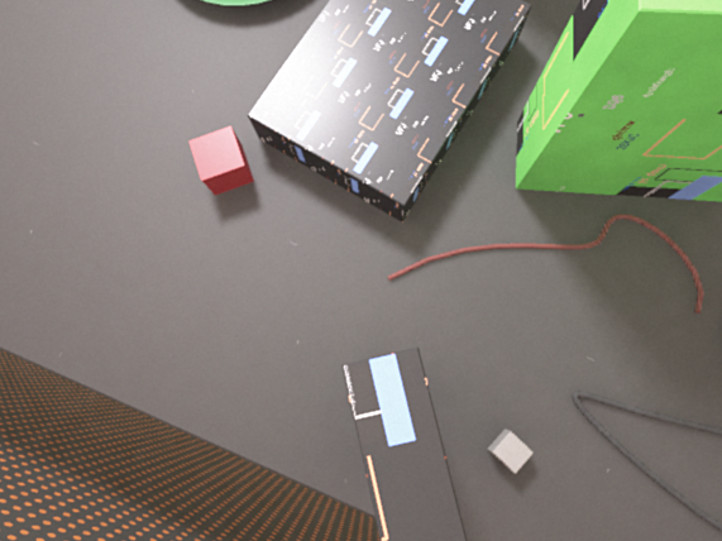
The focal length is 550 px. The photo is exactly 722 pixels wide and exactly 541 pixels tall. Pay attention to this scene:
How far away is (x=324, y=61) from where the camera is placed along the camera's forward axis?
0.422 meters

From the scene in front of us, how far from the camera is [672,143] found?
34.3 centimetres

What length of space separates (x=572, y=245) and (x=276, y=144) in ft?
0.811

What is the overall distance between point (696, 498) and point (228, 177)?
1.357 ft

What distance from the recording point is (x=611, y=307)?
420 mm

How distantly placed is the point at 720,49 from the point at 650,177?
158 millimetres

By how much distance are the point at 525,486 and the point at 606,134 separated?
0.247 m

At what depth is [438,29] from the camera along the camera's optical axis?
0.424 metres

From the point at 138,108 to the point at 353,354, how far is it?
0.924 ft

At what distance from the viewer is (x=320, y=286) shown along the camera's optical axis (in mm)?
432

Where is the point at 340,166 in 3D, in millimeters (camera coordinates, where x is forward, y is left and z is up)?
(405, 15, 77)

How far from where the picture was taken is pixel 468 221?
43.8cm

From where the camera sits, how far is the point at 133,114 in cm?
46.8

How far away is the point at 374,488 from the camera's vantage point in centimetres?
23.9

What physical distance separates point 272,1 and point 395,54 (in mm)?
143

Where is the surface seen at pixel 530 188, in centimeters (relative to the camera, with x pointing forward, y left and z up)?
(43.9, -13.5, 6.5)

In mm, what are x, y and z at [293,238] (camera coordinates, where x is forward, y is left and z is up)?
(440, 54, 26)

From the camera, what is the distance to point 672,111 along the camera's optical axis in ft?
1.006
